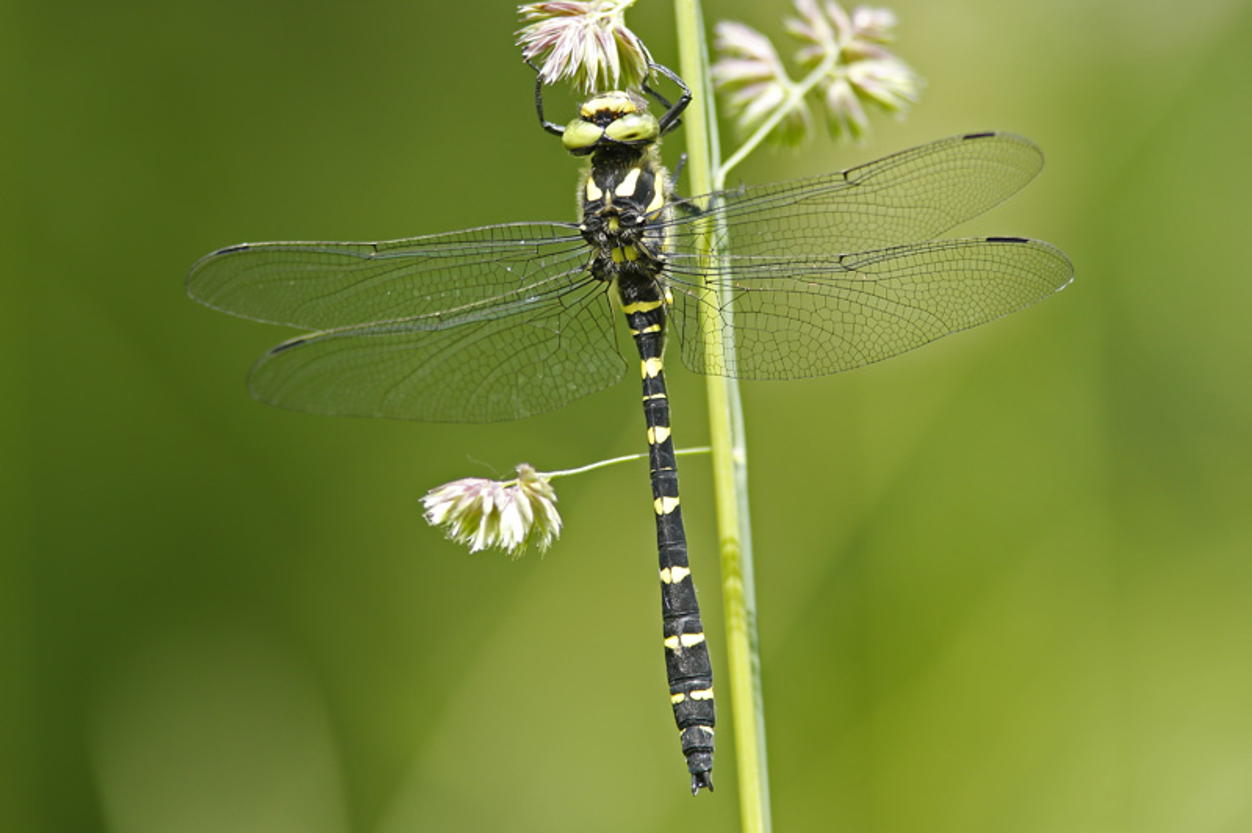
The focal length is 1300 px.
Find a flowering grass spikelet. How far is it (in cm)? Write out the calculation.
Pixel: (496, 512)
Edges: (424, 509), (559, 514)
Apparent size = √((559 − 424)² + (514 − 509)²) = 135 px
Physical size ≈ 1.4 cm
Depth = focal length × physical size ÷ apparent size = 1300 × 1.4 ÷ 135 = 13.5 cm
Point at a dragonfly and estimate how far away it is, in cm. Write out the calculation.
Pixel: (662, 284)
Edges: (255, 365), (1057, 252)
Apparent size = √((1057 − 255)² + (365 − 252)²) = 810 px
Physical size ≈ 9.0 cm
Depth = focal length × physical size ÷ apparent size = 1300 × 9.0 ÷ 810 = 14.4 cm
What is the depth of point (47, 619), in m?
0.193
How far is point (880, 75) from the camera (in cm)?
15.6
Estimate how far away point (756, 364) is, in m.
0.141
